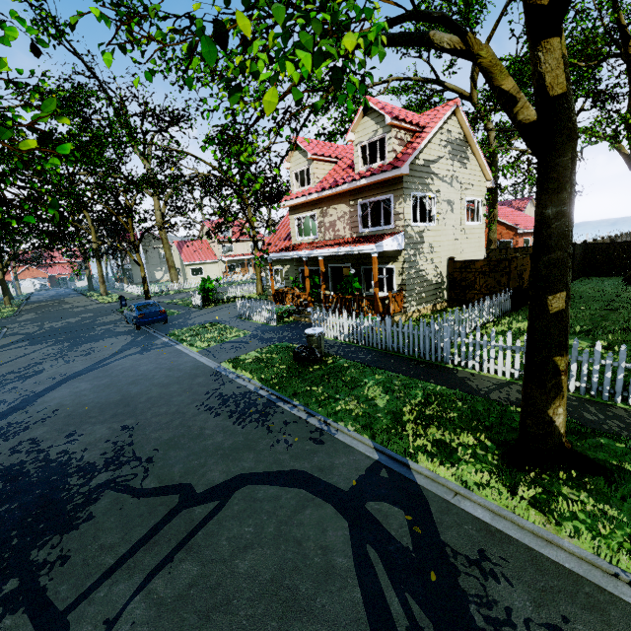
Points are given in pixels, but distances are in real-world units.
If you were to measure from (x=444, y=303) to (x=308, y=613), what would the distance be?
49.1 ft

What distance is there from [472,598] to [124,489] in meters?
5.20

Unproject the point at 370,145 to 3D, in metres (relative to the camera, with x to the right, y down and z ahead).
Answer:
(2.60, -8.07, 14.98)

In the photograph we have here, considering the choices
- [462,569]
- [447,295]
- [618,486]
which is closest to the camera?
[462,569]

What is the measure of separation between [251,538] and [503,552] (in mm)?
3076

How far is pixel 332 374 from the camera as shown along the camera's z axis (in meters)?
9.03

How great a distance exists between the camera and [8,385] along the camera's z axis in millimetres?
10758

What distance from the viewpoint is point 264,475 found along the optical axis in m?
5.32

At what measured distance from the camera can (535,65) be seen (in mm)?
4281

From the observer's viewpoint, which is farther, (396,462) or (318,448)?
(318,448)

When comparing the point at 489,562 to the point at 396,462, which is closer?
the point at 489,562

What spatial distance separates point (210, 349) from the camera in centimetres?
1298

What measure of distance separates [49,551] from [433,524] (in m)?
5.11

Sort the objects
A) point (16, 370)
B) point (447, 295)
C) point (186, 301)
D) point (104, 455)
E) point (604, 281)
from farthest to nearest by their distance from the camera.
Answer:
point (186, 301)
point (604, 281)
point (447, 295)
point (16, 370)
point (104, 455)

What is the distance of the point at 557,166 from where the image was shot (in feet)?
14.0

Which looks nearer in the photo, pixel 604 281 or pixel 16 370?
pixel 16 370

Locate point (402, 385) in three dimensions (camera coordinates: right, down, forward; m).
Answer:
(2.20, 1.78, 7.95)

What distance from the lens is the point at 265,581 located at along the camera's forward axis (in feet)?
11.8

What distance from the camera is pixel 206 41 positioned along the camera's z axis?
1.69m

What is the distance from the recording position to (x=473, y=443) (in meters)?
5.57

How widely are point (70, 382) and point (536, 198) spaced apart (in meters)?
13.5

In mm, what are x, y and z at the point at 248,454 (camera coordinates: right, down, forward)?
(-1252, 2607, 5938)

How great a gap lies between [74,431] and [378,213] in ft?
52.3
